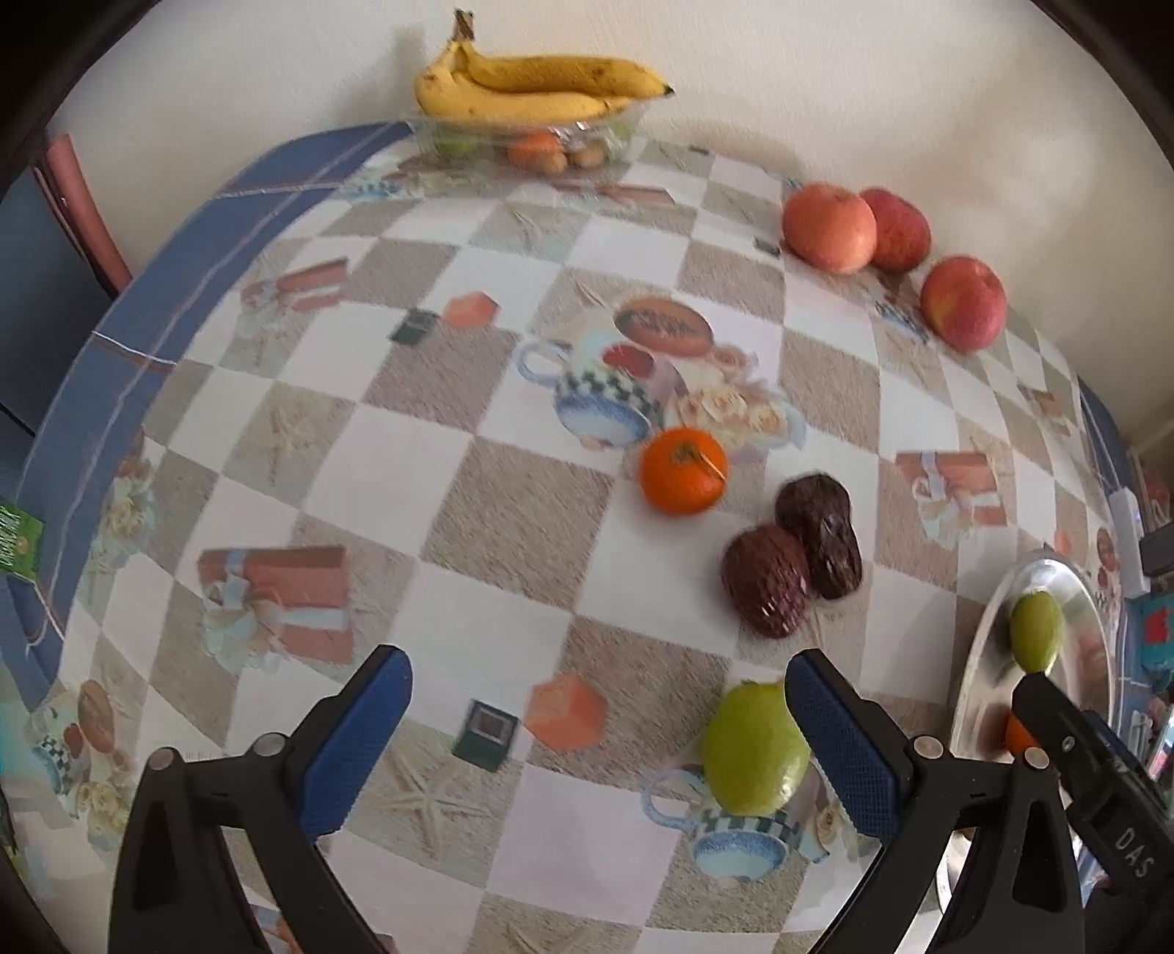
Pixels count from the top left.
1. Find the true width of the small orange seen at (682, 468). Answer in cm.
roughly 3.4 centimetres
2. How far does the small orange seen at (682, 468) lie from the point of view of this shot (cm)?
roughly 16.7 centimetres
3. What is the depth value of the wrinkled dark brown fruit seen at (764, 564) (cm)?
roughly 15.6 centimetres
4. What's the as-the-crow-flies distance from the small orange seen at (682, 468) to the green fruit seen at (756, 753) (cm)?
roughly 10.6 centimetres
